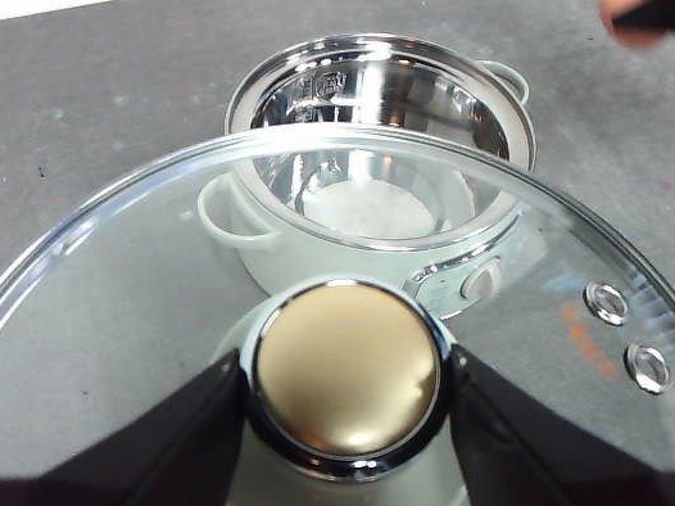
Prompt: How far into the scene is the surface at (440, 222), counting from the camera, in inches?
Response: approximately 15.3 inches

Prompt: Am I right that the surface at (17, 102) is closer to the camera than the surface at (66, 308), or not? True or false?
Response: false

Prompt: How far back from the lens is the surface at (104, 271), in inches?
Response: approximately 20.0 inches

